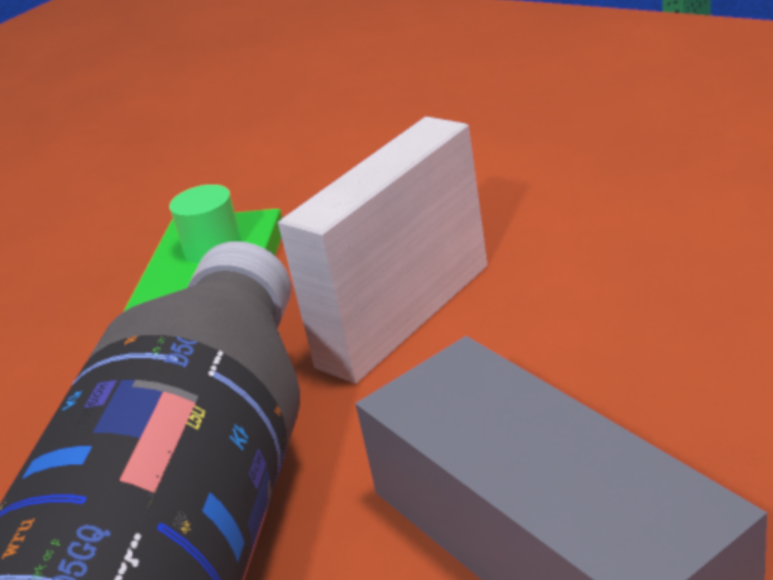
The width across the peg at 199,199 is 0.022 m.
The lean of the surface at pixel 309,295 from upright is 0 deg.
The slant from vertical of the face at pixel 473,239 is 0 deg.
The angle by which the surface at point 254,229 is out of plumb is 90 deg.
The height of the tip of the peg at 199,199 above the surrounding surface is 0.020 m.
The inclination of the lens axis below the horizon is 33 deg.
